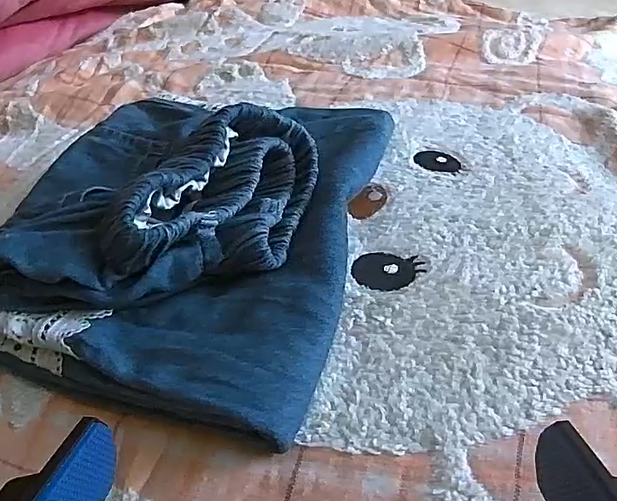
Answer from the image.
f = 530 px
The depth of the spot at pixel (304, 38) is 0.538 m.
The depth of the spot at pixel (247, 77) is 0.446 m.
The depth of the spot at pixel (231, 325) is 0.217 m.
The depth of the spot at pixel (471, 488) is 0.165 m.
